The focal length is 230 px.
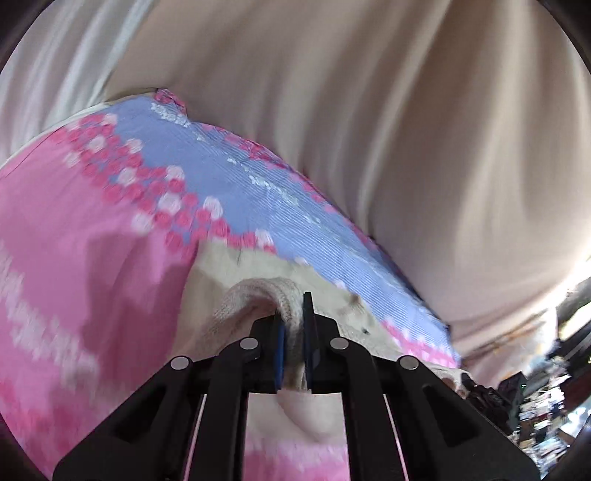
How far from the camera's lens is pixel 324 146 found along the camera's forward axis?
1.589 ft

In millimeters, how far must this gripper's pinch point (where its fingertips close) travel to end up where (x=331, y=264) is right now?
365

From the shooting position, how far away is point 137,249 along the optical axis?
0.817 ft

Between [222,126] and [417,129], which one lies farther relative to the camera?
[222,126]

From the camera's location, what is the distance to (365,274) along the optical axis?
0.552 m

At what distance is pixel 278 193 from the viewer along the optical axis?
0.488 metres

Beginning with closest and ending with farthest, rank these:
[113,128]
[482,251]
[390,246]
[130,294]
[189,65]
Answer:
[130,294]
[113,128]
[189,65]
[482,251]
[390,246]

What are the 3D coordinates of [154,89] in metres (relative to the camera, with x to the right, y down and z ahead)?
(-0.318, -0.344, 0.356)

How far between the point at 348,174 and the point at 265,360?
0.495 meters

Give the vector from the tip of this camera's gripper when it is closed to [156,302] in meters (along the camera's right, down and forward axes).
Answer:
(-0.169, 0.039, 0.105)

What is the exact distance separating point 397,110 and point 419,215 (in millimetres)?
236

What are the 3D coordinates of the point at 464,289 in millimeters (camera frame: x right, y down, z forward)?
(499, 140, 524)

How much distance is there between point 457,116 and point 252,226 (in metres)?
0.416

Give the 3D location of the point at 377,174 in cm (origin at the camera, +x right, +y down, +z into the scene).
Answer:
(18.6, -15.0, 47.2)

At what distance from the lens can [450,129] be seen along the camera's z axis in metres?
0.294

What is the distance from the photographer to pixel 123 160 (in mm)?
280

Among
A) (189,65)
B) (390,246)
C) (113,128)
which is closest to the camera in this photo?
(113,128)

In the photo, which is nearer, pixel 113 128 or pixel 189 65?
pixel 113 128

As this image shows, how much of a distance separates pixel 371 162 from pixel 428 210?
165 mm

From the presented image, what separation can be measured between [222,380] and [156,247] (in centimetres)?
26.6

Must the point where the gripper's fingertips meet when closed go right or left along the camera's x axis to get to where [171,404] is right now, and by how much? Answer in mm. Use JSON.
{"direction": "left", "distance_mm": 37}

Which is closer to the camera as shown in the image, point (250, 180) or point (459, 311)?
point (250, 180)

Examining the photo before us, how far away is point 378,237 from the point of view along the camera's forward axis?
0.609 meters

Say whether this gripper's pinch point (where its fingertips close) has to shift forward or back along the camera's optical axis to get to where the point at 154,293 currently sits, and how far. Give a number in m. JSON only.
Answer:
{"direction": "forward", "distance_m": 0.108}

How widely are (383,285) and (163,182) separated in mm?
569

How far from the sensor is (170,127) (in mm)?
373

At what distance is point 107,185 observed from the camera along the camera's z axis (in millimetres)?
247
